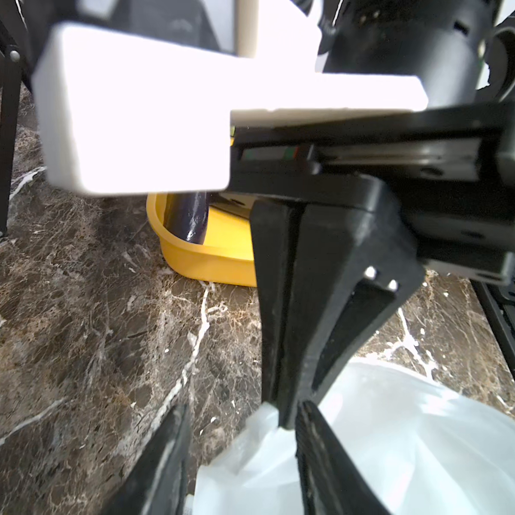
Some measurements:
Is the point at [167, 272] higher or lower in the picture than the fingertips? The point at [167, 272] is higher in the picture.
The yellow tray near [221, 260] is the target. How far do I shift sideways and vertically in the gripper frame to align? Shift 1.5 centimetres left and 3.7 centimetres down.
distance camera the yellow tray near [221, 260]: I'd estimate 26.0 centimetres.
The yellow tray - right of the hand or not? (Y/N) N
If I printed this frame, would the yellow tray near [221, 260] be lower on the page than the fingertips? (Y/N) N.
